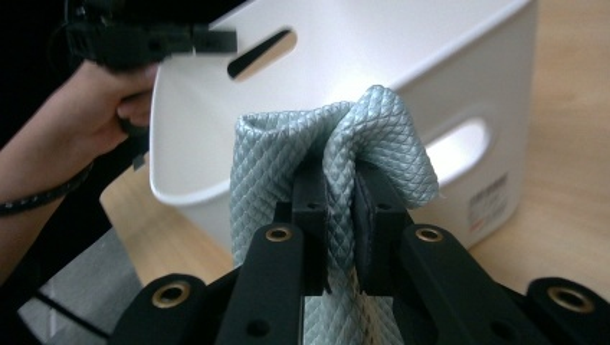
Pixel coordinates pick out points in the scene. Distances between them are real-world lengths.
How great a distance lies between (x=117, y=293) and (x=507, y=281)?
1.68m

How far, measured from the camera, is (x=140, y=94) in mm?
299

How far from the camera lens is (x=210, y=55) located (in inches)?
11.45

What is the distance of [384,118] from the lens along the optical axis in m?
0.09

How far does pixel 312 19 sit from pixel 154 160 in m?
0.23

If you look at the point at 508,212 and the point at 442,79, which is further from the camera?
the point at 508,212

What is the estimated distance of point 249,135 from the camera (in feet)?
0.28

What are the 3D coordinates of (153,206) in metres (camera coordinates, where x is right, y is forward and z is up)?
(-0.205, 0.422, -0.046)

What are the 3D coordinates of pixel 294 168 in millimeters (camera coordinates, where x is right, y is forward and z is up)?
(-3, 93, 1)

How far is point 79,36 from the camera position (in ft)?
0.83

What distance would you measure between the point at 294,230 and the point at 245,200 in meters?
0.03

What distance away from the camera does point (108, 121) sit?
310 mm

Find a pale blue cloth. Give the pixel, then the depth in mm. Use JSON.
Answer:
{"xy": [346, 135], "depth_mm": 88}

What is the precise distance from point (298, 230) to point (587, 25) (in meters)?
0.39

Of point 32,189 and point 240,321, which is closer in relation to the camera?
point 240,321

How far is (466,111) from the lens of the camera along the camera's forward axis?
125 millimetres

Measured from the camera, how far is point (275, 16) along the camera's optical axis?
0.30 m
